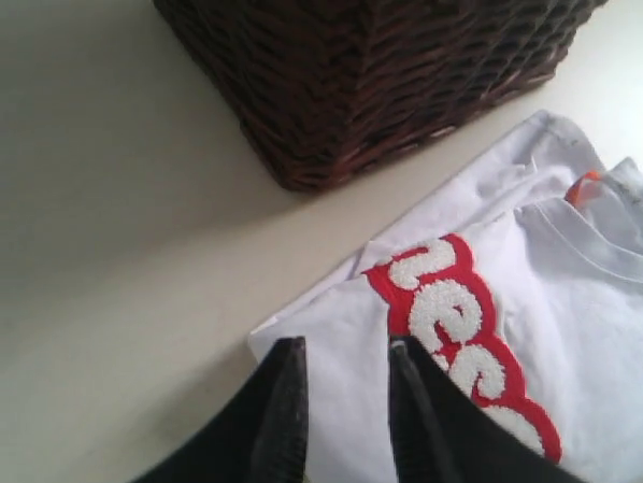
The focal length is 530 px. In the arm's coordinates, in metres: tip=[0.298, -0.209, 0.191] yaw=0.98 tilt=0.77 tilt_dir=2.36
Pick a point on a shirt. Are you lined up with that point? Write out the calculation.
Shirt: at (603, 313)
Spot straight below the gripper: (277, 426)
Error right in the image ≈ 0.211 m
Error up in the image ≈ 0.073 m
Image right, in the arm's axes = (cos(yaw), sin(yaw)) = (cos(0.98), sin(0.98)) = (0.557, 0.830)
Image up, in the arm's axes = (-sin(yaw), cos(yaw)) = (-0.830, 0.557)
Move = error right × image right + error up × image up = 0.211 × (0.557, 0.830) + 0.073 × (-0.830, 0.557) = (0.057, 0.216) m
Target = tip + move = (0.298, -0.209) + (0.057, 0.216) = (0.355, 0.007) m
Distance to move = √(0.057² + 0.216²) = 0.223 m
Lined up (within 0.02 m)? 0.223 ≥ 0.02, so no
